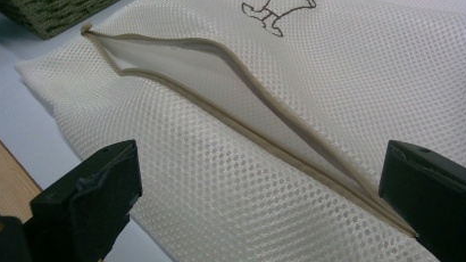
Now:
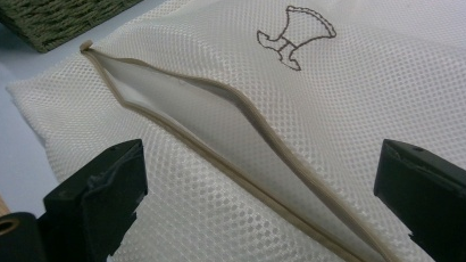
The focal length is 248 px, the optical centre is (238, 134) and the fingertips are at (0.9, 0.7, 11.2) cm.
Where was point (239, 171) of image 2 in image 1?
[234, 117]
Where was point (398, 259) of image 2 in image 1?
[373, 183]
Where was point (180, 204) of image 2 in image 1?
[187, 150]
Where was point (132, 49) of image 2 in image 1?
[128, 26]
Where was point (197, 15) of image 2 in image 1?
out of view
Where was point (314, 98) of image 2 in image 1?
[295, 59]
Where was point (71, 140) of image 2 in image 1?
[76, 104]
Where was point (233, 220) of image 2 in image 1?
[235, 161]
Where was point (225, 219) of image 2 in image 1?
[228, 160]
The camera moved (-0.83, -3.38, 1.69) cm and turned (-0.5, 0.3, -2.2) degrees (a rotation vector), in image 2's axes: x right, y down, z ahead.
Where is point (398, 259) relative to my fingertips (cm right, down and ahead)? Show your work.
Match in image 1: (373, 183)
Lens distortion: small
With the camera's turn undone = (373, 183) rotated by (0.5, -0.3, 2.2) degrees = (369, 186)
Parallax in y = 186 - 259 = -73 px
Pixels from centre = 186 - 134 = 52 px
Depth = (focal length * move down - pixels from centre * move ahead) / parallax = (248 * (-3.38) - 52 * 1.69) / (-73) = (-838.24 - 87.88) / (-73) = -926.12 / (-73) = 12.7 cm
Right of the camera = (x - centre x) * depth / focal length = (398 - 238) * 12.7 / 248 = 8.2 cm
Down from the camera = (y - centre y) * depth / focal length = (259 - 134) * 12.7 / 248 = 6.4 cm
From the fingertips = (right, down, depth) - fingertips = (8.2, 6.4, 12.7) - (0.9, 0.7, 11.2) = (7.3, 5.7, 1.5) cm
Is that point where the fingertips would close? no
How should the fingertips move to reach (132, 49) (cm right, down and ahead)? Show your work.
Match in image 1: (128, 26)
Lens distortion: small
With the camera's turn undone = (128, 26) rotated by (0.5, -0.3, 2.2) degrees = (130, 19)
Parallax in y = 19 - 49 = -30 px
Pixels from centre = 19 - 134 = -115 px
Depth = (focal length * move down - pixels from centre * move ahead) / parallax = (248 * (-3.38) - (-115) * 1.69) / (-30) = (-838.24 - (-194.35)) / (-30) = -643.89 / (-30) = 21.5 cm
Right of the camera = (x - centre x) * depth / focal length = (132 - 238) * 21.5 / 248 = -9.2 cm
Down from the camera = (y - centre y) * depth / focal length = (49 - 134) * 21.5 / 248 = -7.4 cm
From the fingertips = (right, down, depth) - fingertips = (-9.2, -7.4, 21.5) - (0.9, 0.7, 11.2) = (-10.1, -8.1, 10.3) cm
Is that point where the fingertips would close? no
